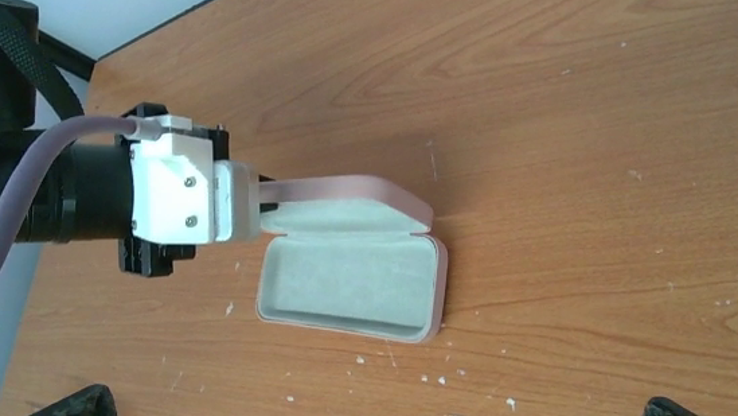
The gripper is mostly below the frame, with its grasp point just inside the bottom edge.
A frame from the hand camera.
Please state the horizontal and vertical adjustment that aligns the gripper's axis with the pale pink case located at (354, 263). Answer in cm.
Left by 1.7 centimeters / down by 12.4 centimeters.
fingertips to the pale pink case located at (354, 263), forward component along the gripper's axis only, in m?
0.259 meters.
